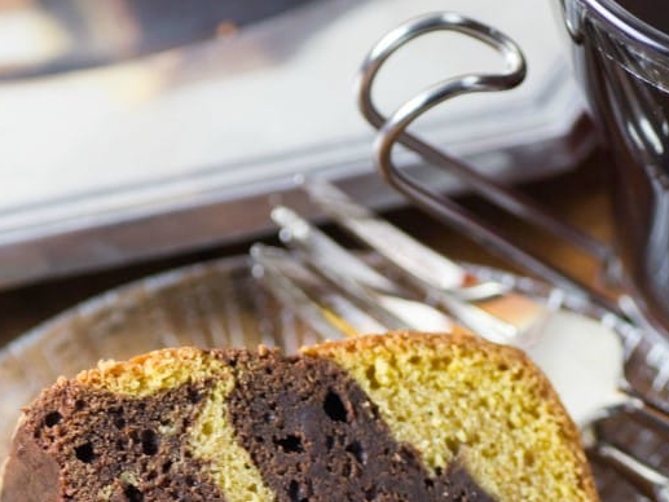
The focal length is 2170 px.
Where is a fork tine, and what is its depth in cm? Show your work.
Pixel: (381, 286)
Opposite edges: (272, 216), (513, 343)
Size in the image = √((513 - 272)² + (343 - 216)²) = 272 px
Physical size ≈ 4.2 cm
Distance = focal length · physical size / size in the image = 2170 · 4.2 / 272 = 33.5 cm
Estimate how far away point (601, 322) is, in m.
0.333
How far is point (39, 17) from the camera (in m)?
0.411
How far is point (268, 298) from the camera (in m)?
0.343
